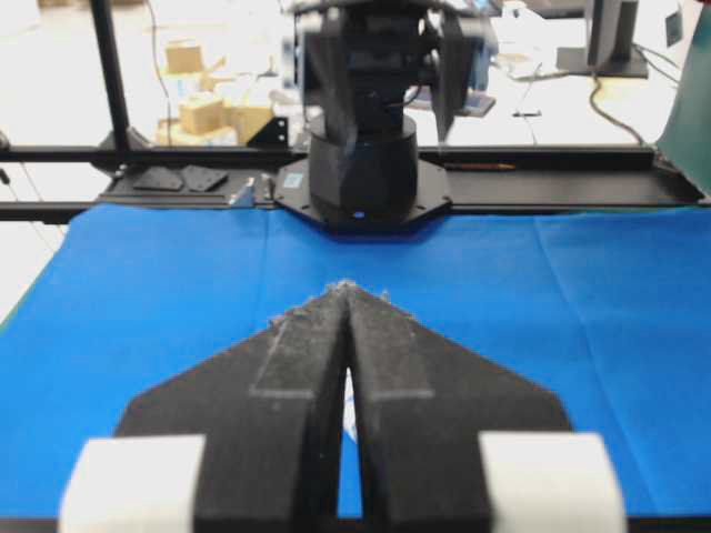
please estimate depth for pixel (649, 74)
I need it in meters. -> 1.378
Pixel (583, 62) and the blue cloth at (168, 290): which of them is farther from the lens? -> pixel (583, 62)
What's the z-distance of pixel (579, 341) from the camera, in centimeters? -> 61.5
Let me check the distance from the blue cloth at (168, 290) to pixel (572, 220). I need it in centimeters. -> 43.2
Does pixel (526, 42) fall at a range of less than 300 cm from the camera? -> yes
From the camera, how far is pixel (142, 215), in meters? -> 0.808
